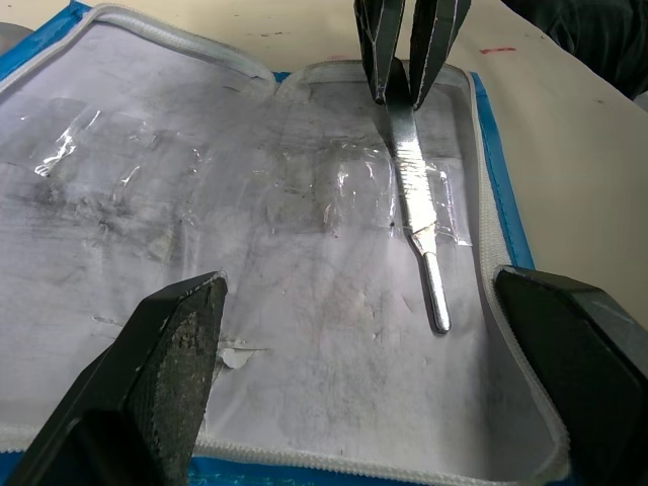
1. Is point (54, 133) at a shallower depth than point (535, 336)?
(A) Yes
(B) No
(B) No
2. Depth check: which is nearer the camera, point (132, 55) or point (291, 463)?
(A) point (291, 463)
(B) point (132, 55)
(A) point (291, 463)
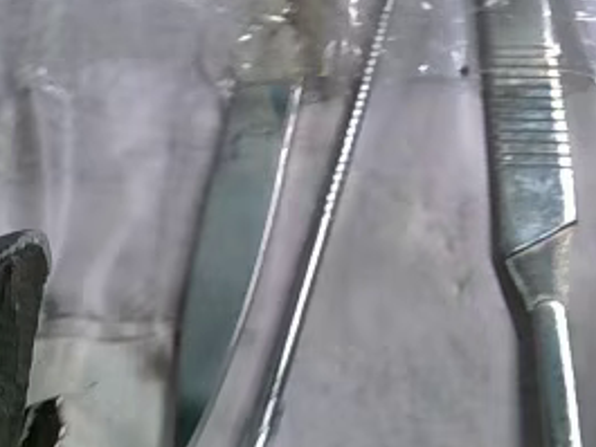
3. Depth check: which is nearer the camera, point (453, 396) or point (390, 115)?
(A) point (390, 115)
(B) point (453, 396)
(B) point (453, 396)
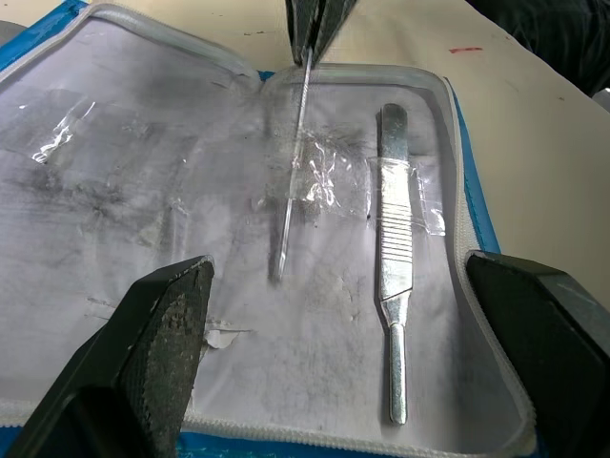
4. Depth check: which is nearer the camera, point (388, 231) or point (566, 114)?
(A) point (388, 231)
(B) point (566, 114)
(A) point (388, 231)
